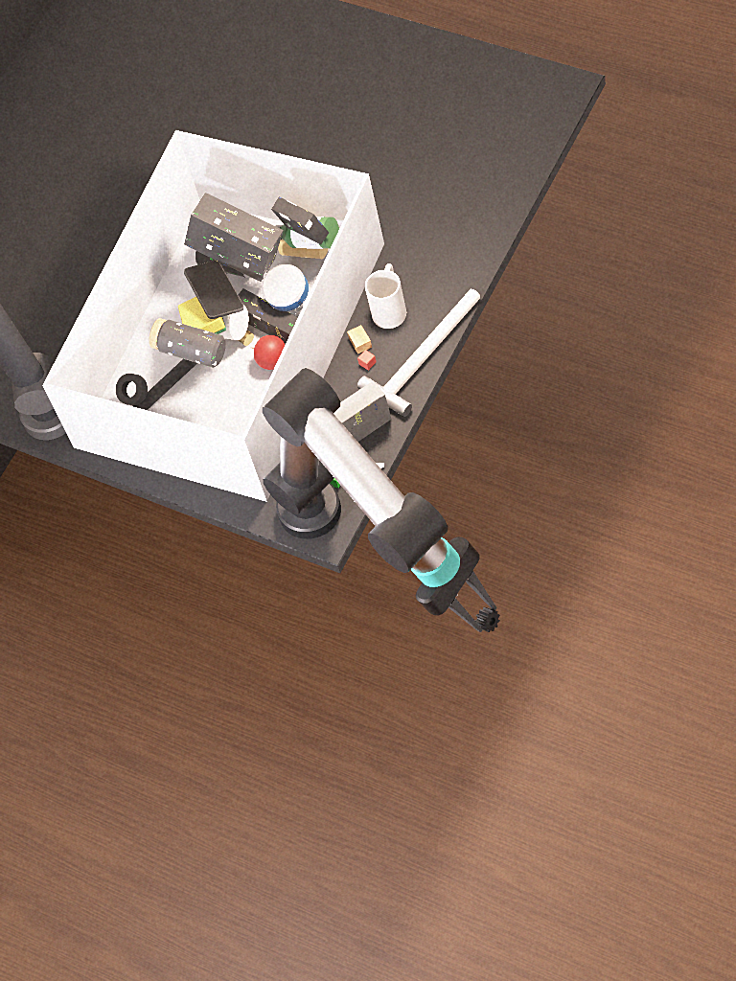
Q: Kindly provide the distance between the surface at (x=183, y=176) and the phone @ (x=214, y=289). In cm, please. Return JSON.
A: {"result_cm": 31}
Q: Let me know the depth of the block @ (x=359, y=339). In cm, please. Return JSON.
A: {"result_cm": 408}
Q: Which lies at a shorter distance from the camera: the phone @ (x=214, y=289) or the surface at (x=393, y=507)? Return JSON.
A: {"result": "surface at (x=393, y=507)"}
